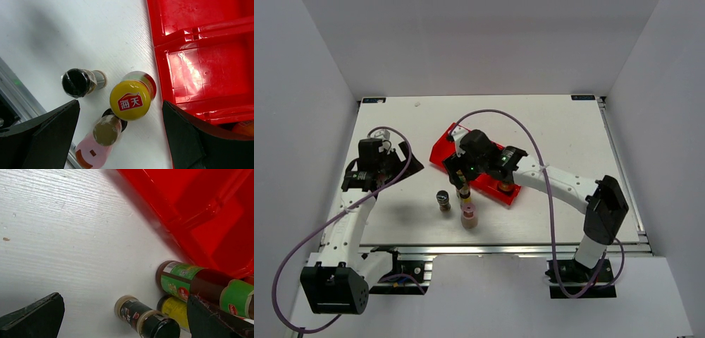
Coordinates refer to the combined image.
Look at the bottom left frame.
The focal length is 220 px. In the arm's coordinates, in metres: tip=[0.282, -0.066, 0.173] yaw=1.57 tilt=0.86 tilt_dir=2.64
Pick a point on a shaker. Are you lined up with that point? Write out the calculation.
Shaker: pixel (150, 323)
Going straight down, the gripper lands at: (68, 269)
Offset right in the picture ≈ 0.071 m
Offset up in the picture ≈ -0.057 m
Picture right, in the arm's axes = (cos(yaw), sin(yaw)) = (cos(1.57), sin(1.57)) = (0.001, 1.000)
Picture up, in the arm's axes = (-sin(yaw), cos(yaw)) = (-1.000, 0.001)
Move = offset right × picture right + offset up × picture up = 0.071 × (0.001, 1.000) + (-0.057) × (-1.000, 0.001) = (0.057, 0.071) m
Target = tip + move = (0.282, -0.066) + (0.057, 0.071) = (0.339, 0.005) m
Distance to move = √(0.057² + 0.071²) = 0.091 m
Lined up (within 0.02 m)? 0.091 ≥ 0.02, so no
